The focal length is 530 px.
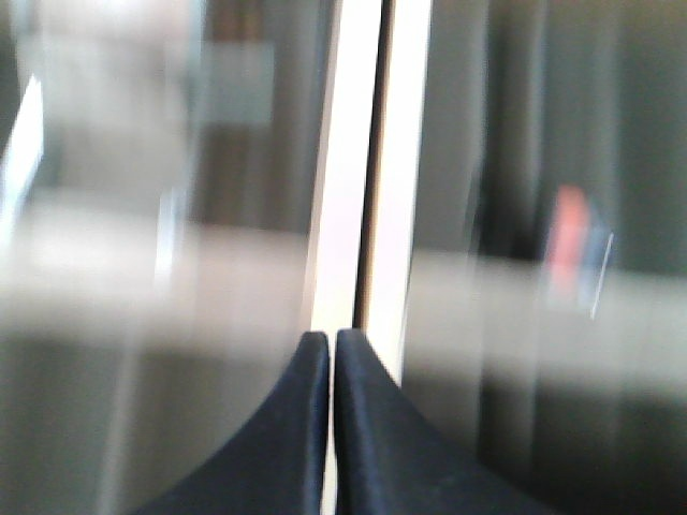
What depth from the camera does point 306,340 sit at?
11.4 cm

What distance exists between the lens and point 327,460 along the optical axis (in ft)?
0.580

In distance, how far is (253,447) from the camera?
0.242 feet

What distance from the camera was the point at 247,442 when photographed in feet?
0.251

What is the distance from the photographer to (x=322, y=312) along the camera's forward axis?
0.859 feet

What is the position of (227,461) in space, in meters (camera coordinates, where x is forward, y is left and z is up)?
(0.071, 0.014, -0.031)

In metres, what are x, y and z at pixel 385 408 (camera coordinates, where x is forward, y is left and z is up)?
(0.084, -0.009, -0.028)

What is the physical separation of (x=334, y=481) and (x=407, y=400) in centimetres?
13.3

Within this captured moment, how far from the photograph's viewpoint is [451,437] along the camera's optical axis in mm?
527

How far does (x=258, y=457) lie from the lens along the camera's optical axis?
0.233 feet

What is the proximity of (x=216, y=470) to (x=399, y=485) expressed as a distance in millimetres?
23

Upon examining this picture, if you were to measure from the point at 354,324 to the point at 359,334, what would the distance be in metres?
0.152

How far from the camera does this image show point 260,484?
0.064 m

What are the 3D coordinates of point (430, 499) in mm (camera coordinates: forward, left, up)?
(61, -12, -30)

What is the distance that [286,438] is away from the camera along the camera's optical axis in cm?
7.6
